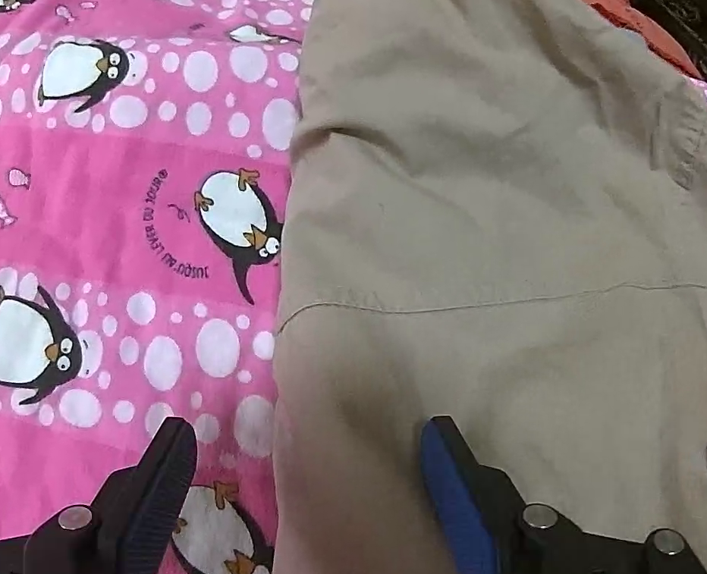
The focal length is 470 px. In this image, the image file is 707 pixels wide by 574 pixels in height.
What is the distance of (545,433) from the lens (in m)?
0.12

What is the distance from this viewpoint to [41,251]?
178mm

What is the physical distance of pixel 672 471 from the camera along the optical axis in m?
0.12

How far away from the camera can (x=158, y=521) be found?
3.25 inches

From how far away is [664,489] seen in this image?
11.5cm

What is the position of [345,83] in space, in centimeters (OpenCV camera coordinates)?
(-0.2, -7.1, 15.3)

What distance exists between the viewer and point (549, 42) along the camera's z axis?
15.3 centimetres

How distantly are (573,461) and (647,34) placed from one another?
0.69m

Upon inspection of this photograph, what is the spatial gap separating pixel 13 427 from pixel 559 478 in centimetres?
19.7

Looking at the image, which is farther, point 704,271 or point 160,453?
point 704,271

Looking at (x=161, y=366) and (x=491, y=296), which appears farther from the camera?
(x=161, y=366)

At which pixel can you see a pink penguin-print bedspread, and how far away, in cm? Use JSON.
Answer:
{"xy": [6, 221], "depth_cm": 17.6}

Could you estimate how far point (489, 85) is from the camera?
153 millimetres

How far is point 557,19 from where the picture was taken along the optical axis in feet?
0.49

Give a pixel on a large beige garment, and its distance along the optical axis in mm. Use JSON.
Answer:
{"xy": [501, 221], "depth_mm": 150}

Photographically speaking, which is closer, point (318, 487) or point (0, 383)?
point (318, 487)

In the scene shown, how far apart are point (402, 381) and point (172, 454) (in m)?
0.06

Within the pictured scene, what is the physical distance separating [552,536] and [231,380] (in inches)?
5.49

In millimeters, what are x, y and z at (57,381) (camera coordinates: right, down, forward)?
(-119, 38, 159)
